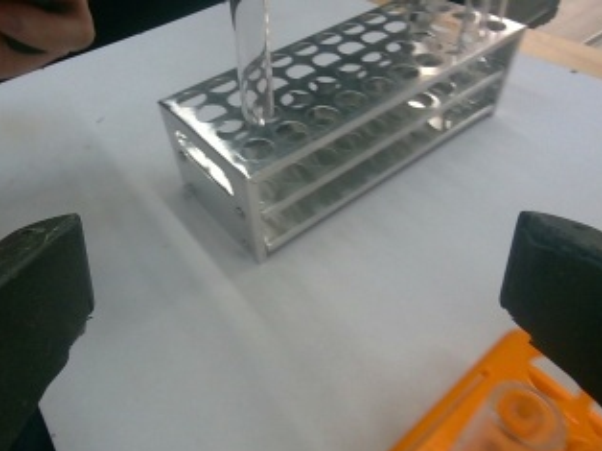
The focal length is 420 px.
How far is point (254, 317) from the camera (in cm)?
24.1
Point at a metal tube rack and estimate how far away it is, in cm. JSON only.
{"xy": [390, 81], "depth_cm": 25.9}
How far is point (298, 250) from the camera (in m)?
0.27
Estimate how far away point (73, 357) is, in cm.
23.3
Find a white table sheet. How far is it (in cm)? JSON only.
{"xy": [284, 359], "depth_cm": 22.2}
